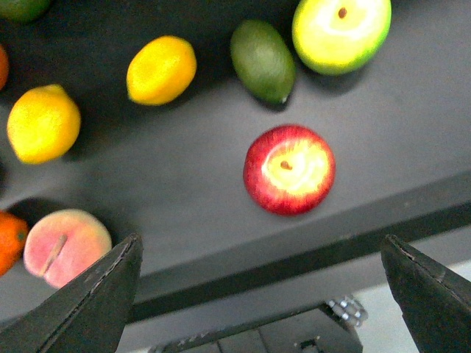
To keep the lemon near (43, 123) from colliding with the green apple near (341, 33), which sideways direction in the image should it not be moved, left or right?
right
Pushing it toward the image centre, which direction does the orange near (9, 235) go: left or right?
right
Compared with the green apple near (341, 33), which side edge of the frame is the orange near (9, 235) farther from, right or left?
right
If this photo were printed on clear film and viewed from the front, would the avocado near (263, 60) be on the right or left of the lemon near (43, 123)?
right
Which side of the photo, bottom or top, should a crop start from so that the green apple near (341, 33) disappears before the orange near (9, 235)?
top
